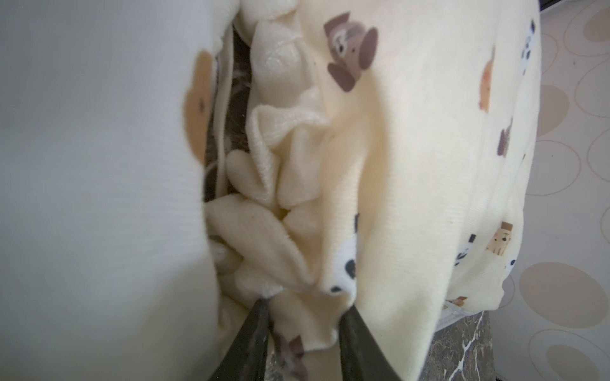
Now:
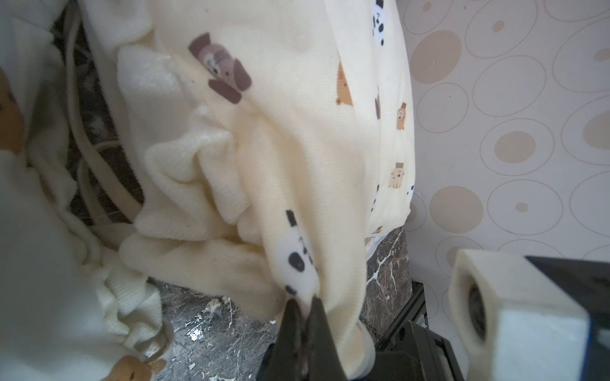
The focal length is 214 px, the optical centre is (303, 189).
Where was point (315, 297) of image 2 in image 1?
moved
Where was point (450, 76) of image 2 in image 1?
[552, 134]
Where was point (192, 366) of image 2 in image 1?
out of view
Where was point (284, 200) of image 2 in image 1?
moved
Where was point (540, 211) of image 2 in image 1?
out of view
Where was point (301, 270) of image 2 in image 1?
moved
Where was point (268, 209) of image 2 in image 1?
moved
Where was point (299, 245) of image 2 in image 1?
moved
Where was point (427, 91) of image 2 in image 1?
hidden
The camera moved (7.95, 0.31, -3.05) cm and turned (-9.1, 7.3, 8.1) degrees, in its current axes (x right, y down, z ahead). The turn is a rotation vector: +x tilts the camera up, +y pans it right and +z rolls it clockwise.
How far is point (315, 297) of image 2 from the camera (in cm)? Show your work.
Match in image 1: it moved, so can't triangulate
Depth by eye ≈ 8.9 cm
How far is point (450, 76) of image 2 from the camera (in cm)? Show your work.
Match in image 1: (552, 134)
Lens distortion: small, but non-square pixels can throw off triangulation
Depth by eye ≈ 47.6 cm
